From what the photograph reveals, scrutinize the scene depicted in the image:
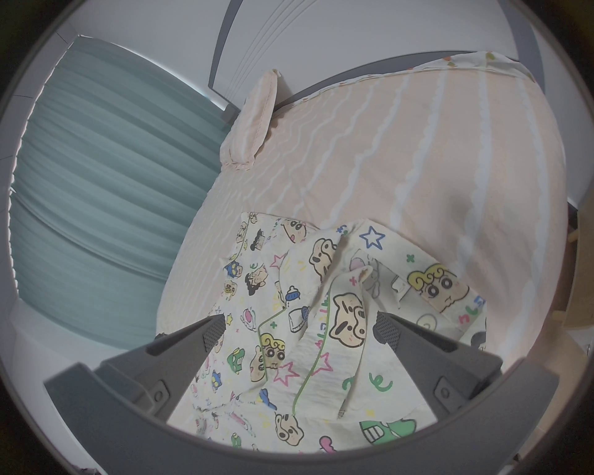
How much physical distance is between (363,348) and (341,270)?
82mm

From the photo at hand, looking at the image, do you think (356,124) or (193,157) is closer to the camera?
(356,124)

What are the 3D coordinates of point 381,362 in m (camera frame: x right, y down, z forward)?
(0.069, 0.101, 0.100)

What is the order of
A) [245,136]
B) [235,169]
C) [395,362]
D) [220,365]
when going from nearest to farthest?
[395,362] → [220,365] → [245,136] → [235,169]

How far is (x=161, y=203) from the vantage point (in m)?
1.151

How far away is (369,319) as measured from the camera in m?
0.131

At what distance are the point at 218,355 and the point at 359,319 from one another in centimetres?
29.3

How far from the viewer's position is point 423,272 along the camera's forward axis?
0.362 ft

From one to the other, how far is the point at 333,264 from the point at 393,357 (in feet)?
0.361

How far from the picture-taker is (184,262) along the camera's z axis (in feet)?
2.608

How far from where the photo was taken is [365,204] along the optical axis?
0.594ft

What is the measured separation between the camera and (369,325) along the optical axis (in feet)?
0.421

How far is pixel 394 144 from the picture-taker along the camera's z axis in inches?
7.10

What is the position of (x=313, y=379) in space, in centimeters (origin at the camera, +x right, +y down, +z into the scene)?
(1.5, 12.7, 11.4)

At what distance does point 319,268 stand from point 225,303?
0.249 meters

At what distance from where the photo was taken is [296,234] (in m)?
0.221

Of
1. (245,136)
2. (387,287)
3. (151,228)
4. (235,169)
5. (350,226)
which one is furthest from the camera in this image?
(151,228)

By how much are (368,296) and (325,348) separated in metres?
0.064

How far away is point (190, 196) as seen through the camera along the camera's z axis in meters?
1.285

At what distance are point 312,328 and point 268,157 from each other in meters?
0.482

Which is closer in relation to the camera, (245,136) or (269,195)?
(269,195)

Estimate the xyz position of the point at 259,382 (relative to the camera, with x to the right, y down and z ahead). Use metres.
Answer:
(-0.050, 0.191, 0.163)
